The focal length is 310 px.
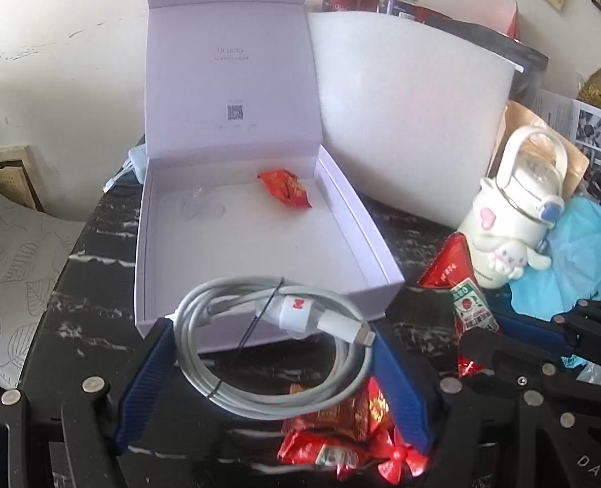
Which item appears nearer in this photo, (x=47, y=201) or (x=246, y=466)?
(x=246, y=466)

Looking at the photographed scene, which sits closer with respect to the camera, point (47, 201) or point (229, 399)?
point (229, 399)

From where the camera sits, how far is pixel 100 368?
21.4 cm

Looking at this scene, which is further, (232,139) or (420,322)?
(232,139)

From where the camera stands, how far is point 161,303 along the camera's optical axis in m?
0.268

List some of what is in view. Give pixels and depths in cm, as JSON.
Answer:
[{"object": "box", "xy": [263, 259], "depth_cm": 32.2}, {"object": "table", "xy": [91, 305], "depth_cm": 25.1}]

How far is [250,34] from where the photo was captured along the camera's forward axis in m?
0.342

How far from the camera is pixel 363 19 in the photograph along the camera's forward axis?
313 mm

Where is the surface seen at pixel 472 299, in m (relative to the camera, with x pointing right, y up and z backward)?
(0.085, -0.028, -0.135)

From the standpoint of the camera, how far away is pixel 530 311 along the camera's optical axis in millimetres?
295

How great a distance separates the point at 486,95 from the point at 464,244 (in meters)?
0.285

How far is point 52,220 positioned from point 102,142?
10.85 inches

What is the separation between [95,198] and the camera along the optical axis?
2.345ft

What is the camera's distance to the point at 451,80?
30.7 centimetres

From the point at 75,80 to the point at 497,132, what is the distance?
78.2cm

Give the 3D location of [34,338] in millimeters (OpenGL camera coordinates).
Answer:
(-258, -97, -212)

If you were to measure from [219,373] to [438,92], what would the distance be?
1.247ft

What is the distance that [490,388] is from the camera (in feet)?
0.829
